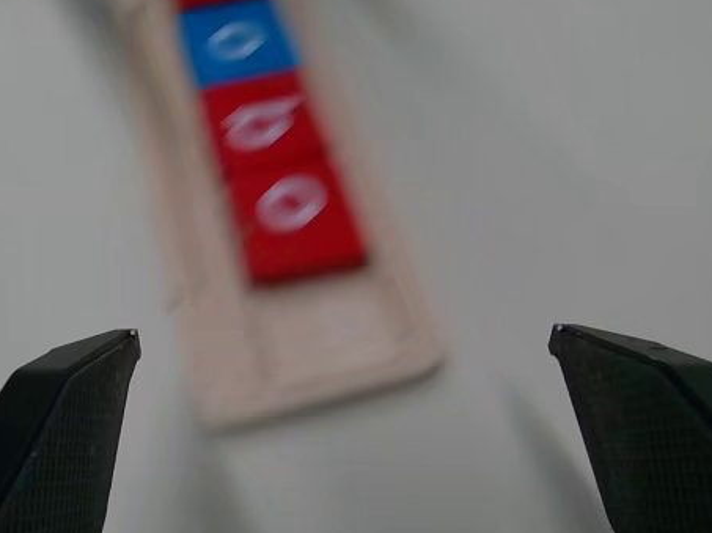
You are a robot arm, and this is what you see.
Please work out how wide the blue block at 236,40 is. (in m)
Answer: approx. 0.030 m
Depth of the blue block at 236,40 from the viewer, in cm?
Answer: approx. 18.4 cm
